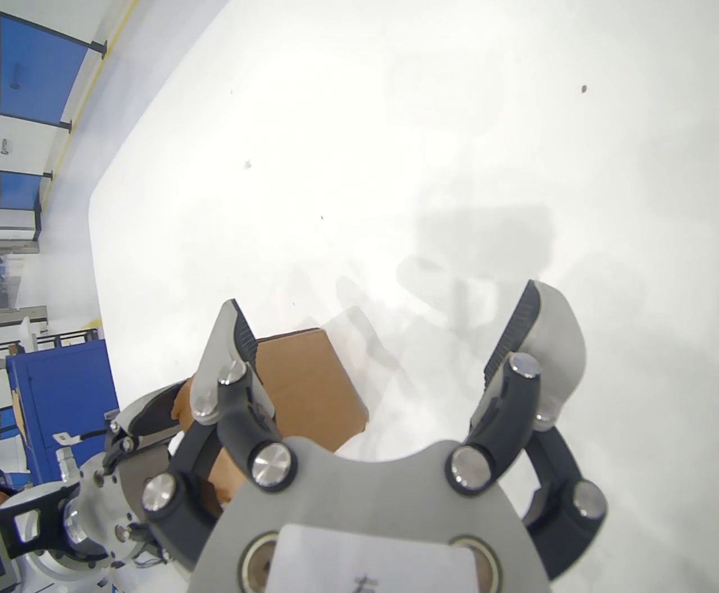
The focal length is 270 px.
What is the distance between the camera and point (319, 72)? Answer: Depth: 20.2 centimeters.
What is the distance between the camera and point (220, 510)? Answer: Depth: 6.9 centimeters.
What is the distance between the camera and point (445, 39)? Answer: Depth: 15.5 centimeters.
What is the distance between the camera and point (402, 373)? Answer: Depth: 18.4 centimeters.
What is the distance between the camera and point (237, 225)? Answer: Depth: 26.4 centimeters.
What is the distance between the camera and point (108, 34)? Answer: Depth: 239.4 centimeters.
